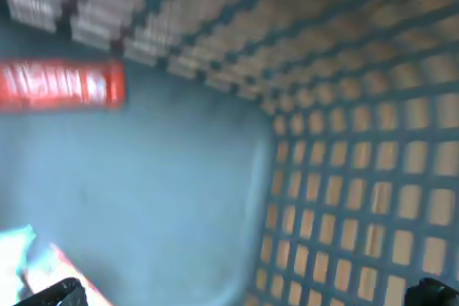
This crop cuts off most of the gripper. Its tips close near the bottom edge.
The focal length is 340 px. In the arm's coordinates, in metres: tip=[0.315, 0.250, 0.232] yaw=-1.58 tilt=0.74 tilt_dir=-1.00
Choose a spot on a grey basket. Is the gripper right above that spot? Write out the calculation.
Grey basket: pixel (396, 79)
Spot straight below the gripper: (81, 198)
Error right in the picture ≈ 0.177 m
Error up in the picture ≈ 0.092 m
Picture right, in the arm's axes = (cos(yaw), sin(yaw)) = (cos(-1.58), sin(-1.58)) = (-0.009, -1.000)
Picture up, in the arm's axes = (-sin(yaw), cos(yaw)) = (1.000, -0.009)
Move = error right · picture right + error up · picture up = 0.177 · (-0.009, -1.000) + 0.092 · (1.000, -0.009) = (0.090, -0.178) m
Goal = tip + move = (0.315, 0.250) + (0.090, -0.178) = (0.405, 0.072) m
Distance to move = √(0.090² + (-0.178)²) = 0.199 m
Lined up (within 0.02 m)? 0.199 ≥ 0.02, so no
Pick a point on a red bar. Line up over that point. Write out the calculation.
Red bar: pixel (9, 86)
Spot straight below the gripper: (81, 198)
Error right in the picture ≈ -0.045 m
Error up in the picture ≈ 0.081 m
Picture right, in the arm's axes = (cos(yaw), sin(yaw)) = (cos(-1.58), sin(-1.58)) = (-0.009, -1.000)
Picture up, in the arm's axes = (-sin(yaw), cos(yaw)) = (1.000, -0.009)
Move = error right · picture right + error up · picture up = -0.045 · (-0.009, -1.000) + 0.081 · (1.000, -0.009) = (0.081, 0.044) m
Goal = tip + move = (0.315, 0.250) + (0.081, 0.044) = (0.396, 0.294) m
Distance to move = √(0.081² + 0.044²) = 0.092 m
Lined up already (within 0.02 m)? 0.092 ≥ 0.02, so no
